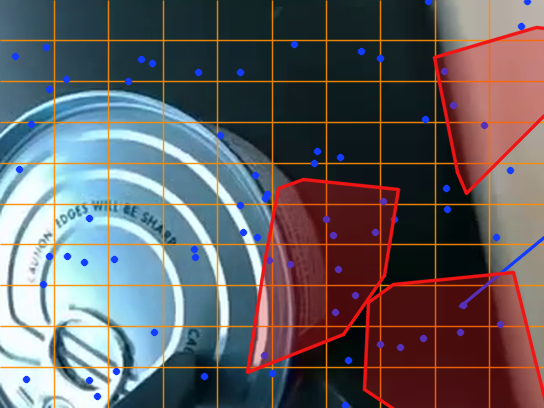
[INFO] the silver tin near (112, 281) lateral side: left
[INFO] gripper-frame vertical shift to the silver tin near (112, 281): up: 0.018 m
